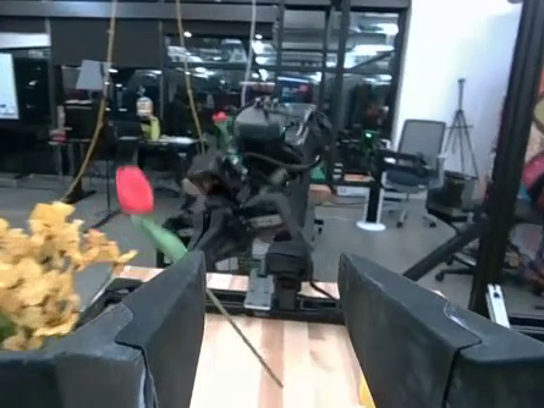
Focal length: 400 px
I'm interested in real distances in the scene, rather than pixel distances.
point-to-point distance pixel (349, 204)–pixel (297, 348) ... 441 cm
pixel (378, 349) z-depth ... 8 cm
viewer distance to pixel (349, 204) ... 501 cm
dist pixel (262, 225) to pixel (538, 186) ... 312 cm
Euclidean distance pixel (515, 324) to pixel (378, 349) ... 87 cm
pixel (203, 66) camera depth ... 492 cm
